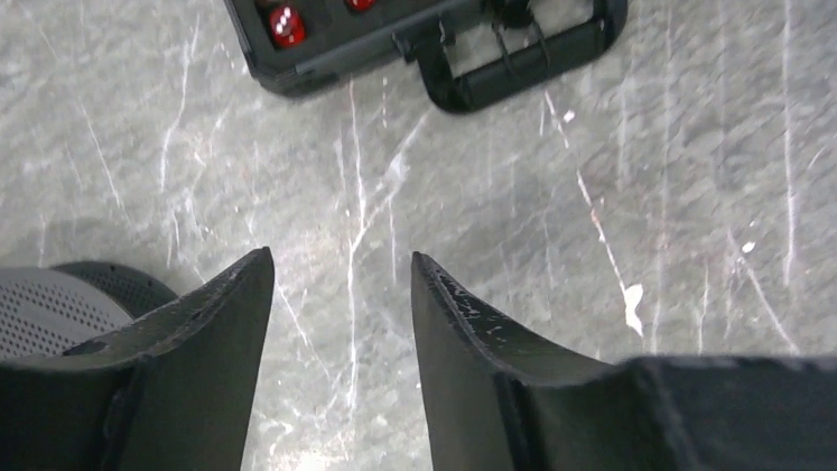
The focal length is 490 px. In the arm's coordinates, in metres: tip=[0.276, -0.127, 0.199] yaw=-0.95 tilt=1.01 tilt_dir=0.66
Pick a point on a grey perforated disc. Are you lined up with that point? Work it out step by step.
Grey perforated disc: pixel (9, 308)
Going straight down, the gripper lands at: (369, 262)
Offset right in the picture ≈ -0.210 m
Offset up in the picture ≈ -0.031 m
Picture right, in the arm's axes = (cos(yaw), sin(yaw)) = (cos(-0.95), sin(-0.95)) = (0.582, -0.813)
Picture up, in the arm's axes = (-sin(yaw), cos(yaw)) = (0.813, 0.582)
Move = offset right * picture right + offset up * picture up = -0.210 * (0.582, -0.813) + (-0.031) * (0.813, 0.582) = (-0.147, 0.153) m
Goal = tip + move = (0.276, -0.127) + (-0.147, 0.153) = (0.129, 0.026) m
Distance to move = sqrt((-0.147)^2 + 0.153^2) = 0.212 m
Lined up (within 0.02 m)? 0.212 >= 0.02, so no
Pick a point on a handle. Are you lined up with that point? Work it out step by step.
Handle: pixel (526, 52)
Going straight down, the gripper lands at: (369, 262)
Offset right in the picture ≈ 0.101 m
Offset up in the picture ≈ 0.134 m
Picture right, in the arm's axes = (cos(yaw), sin(yaw)) = (cos(-0.95), sin(-0.95)) = (0.582, -0.813)
Picture up, in the arm's axes = (-sin(yaw), cos(yaw)) = (0.813, 0.582)
Move = offset right * picture right + offset up * picture up = 0.101 * (0.582, -0.813) + 0.134 * (0.813, 0.582) = (0.168, -0.004) m
Goal = tip + move = (0.276, -0.127) + (0.168, -0.004) = (0.444, -0.131) m
Distance to move = sqrt(0.168^2 + (-0.004)^2) = 0.168 m
Lined up (within 0.02 m)? 0.168 >= 0.02, so no
